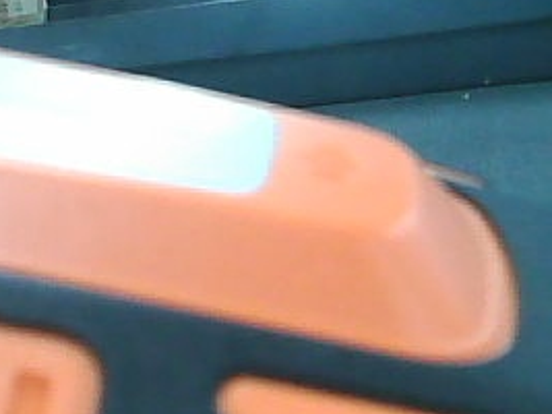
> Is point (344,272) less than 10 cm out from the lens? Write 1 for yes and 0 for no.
1
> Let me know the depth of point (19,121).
Roughly 8.1 cm.
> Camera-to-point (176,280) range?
Roughly 7.0 cm.
